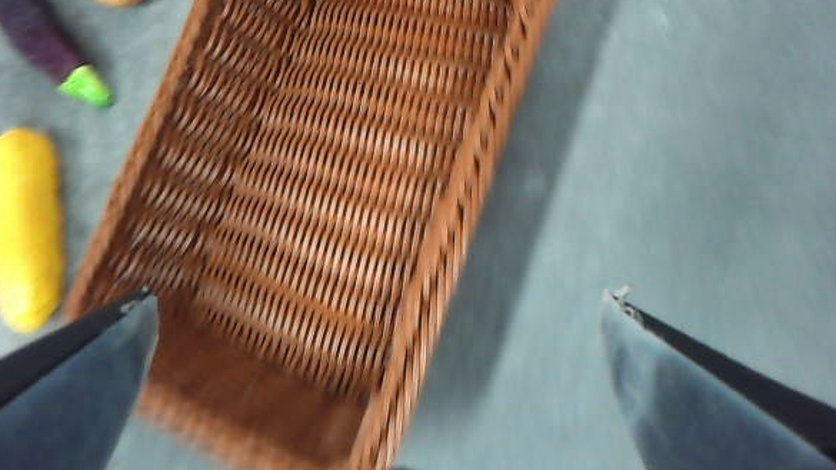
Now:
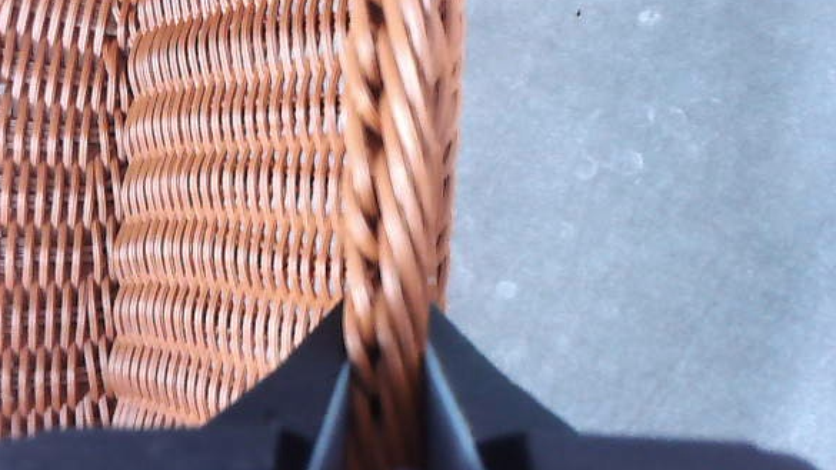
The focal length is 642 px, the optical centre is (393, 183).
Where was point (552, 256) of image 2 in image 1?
[577, 145]
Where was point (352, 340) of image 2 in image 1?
moved
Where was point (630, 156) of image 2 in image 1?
[652, 23]
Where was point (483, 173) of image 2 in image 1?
hidden
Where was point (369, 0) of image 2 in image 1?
moved
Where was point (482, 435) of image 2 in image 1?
on the gripper
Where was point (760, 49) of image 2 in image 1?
out of view
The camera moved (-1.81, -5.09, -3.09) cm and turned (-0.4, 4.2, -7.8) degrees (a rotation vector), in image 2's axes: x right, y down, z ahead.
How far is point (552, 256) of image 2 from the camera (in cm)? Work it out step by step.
Match in image 1: (577, 145)
Lens distortion: small
Without the rotation = (577, 145) rotated by (0.4, -4.2, 7.8) degrees = (531, 163)
Parallax in y = 163 - 256 = -93 px
Pixels from centre = 163 - 183 = -20 px
Depth = (focal length * move down - pixels from centre * move ahead) / parallax = (642 * (-5.09) - (-20) * (-3.09)) / (-93) = (-3267.78 - 61.8) / (-93) = -3329.58 / (-93) = 35.8 cm
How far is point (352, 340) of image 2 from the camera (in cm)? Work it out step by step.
Match in image 1: it moved, so can't triangulate
Estimated depth ≈ 9.5 cm
